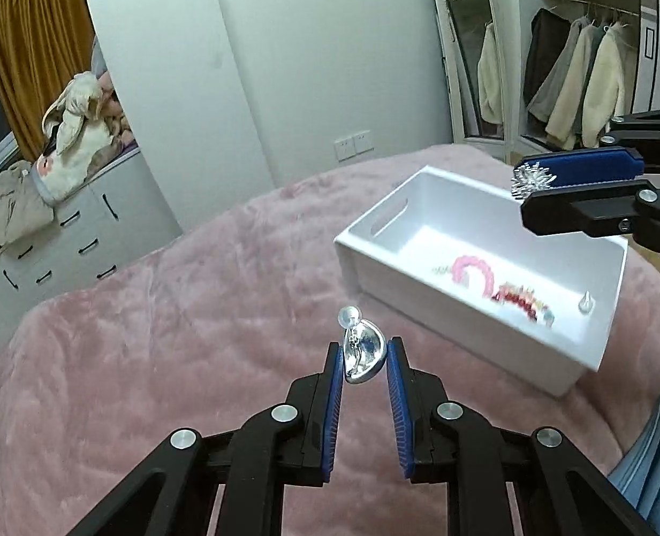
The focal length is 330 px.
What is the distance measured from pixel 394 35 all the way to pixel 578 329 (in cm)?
125.0

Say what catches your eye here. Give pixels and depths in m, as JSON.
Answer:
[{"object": "silver teardrop earring", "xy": [363, 354], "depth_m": 0.115}, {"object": "pink blanket", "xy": [169, 327], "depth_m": 0.441}, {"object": "white box", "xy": [469, 242], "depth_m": 0.433}]

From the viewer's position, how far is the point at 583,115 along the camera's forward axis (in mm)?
1099

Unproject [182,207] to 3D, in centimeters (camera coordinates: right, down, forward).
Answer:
(-51.9, -20.8, 105.5)

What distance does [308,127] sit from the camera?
1190mm

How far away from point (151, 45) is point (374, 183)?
0.795 metres

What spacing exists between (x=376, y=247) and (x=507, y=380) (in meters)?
0.196

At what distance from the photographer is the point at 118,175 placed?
1145 mm

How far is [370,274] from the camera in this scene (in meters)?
0.371

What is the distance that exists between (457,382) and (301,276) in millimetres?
245

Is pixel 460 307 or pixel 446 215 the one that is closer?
pixel 460 307

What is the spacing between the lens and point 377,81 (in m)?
1.164

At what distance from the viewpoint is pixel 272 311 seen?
421 mm

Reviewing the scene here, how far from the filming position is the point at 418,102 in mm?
1287

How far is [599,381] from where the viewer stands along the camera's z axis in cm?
24.7

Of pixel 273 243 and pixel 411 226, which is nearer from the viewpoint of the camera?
pixel 411 226

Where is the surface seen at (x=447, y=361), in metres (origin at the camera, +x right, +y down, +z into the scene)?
(0.124, 0.101, 0.326)

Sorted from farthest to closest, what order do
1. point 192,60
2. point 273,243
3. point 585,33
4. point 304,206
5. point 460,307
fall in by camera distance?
point 585,33, point 192,60, point 304,206, point 273,243, point 460,307
